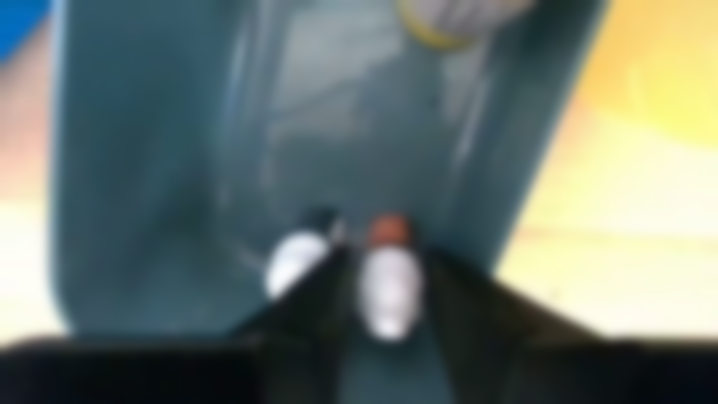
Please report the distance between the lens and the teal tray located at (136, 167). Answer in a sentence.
The depth of the teal tray located at (136, 167) is 97mm.

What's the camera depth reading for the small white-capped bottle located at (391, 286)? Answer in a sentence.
From the lens, the small white-capped bottle located at (391, 286) is about 91mm away.

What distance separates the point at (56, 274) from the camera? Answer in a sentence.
From the look of it, the point at (56, 274) is 82mm from the camera.

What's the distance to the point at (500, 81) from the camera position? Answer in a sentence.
The distance between the lens and the point at (500, 81) is 114mm.

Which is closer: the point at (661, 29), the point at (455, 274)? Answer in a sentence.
Between the point at (661, 29) and the point at (455, 274), the lens is nearest to the point at (455, 274).

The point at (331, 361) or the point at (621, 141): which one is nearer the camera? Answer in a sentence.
Comparing the point at (331, 361) with the point at (621, 141), the nearer to the camera is the point at (331, 361).

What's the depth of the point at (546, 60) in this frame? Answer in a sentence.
Relative to the camera, the point at (546, 60) sits at a depth of 91mm.

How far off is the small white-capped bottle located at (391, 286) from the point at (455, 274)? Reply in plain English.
Straight-line distance, the point at (455, 274) to the small white-capped bottle located at (391, 286): 16mm.

